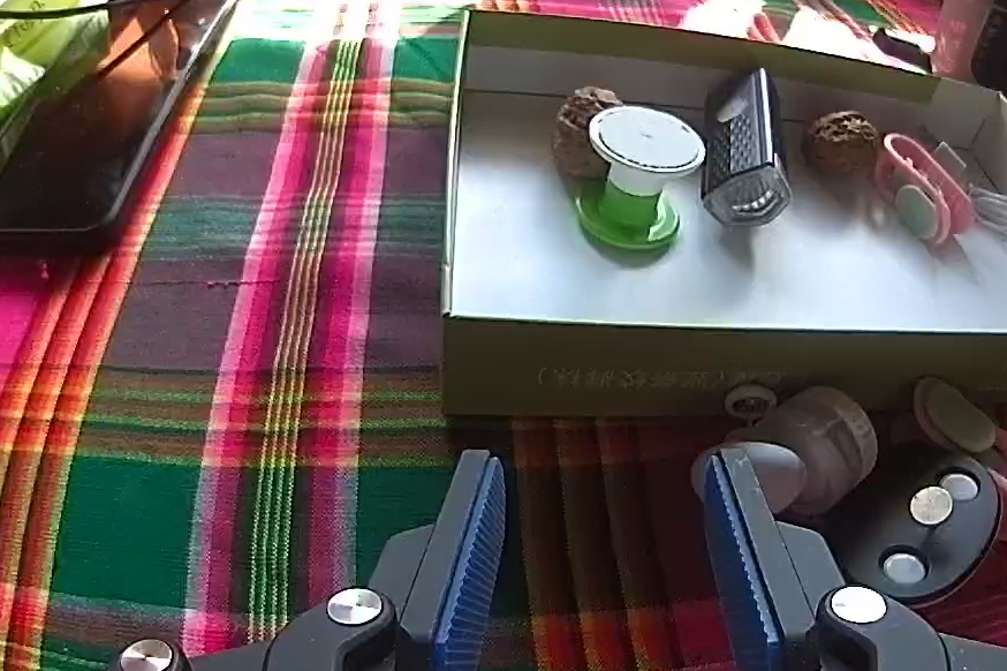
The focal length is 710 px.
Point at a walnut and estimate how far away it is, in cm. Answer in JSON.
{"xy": [574, 164], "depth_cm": 22.5}
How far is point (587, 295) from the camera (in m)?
0.20
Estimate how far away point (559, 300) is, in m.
0.20
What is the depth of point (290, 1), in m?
0.30
